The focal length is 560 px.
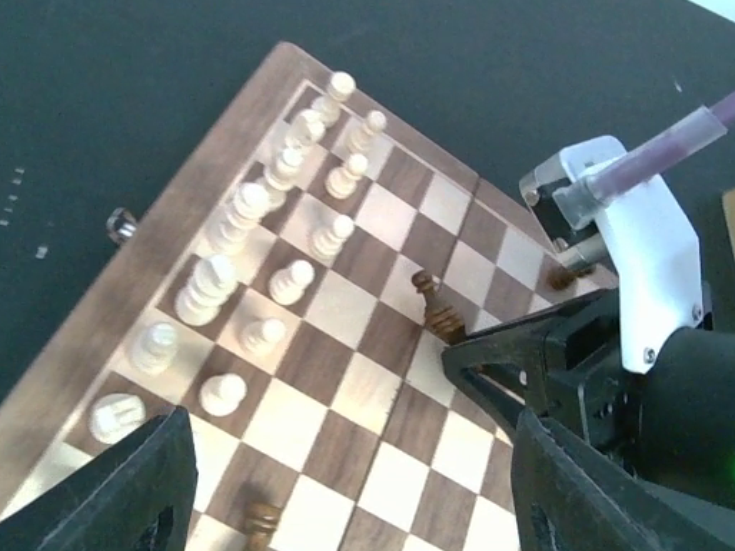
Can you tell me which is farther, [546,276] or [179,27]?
[546,276]

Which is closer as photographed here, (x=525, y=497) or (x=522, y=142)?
(x=525, y=497)

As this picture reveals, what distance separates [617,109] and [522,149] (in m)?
0.137

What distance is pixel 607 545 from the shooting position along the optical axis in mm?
64

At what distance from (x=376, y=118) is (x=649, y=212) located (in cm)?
14.6

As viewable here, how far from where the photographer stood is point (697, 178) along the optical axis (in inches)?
20.06

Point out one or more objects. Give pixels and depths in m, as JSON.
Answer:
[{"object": "board", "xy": [353, 385], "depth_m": 0.265}]

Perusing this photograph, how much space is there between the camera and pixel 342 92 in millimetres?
281

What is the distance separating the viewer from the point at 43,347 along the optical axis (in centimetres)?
23.4

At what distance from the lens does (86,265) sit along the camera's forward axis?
252 mm

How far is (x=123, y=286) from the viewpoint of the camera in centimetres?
23.4

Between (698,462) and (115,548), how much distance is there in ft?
0.566

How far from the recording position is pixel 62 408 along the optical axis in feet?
0.689

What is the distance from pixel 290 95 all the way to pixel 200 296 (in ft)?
0.465

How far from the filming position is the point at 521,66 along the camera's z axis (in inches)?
17.54

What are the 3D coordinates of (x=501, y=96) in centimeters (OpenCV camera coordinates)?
(10.1, -13.5, 42.1)

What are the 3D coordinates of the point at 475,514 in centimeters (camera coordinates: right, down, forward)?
(5.1, 11.4, 27.3)

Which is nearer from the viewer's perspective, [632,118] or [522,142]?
[522,142]
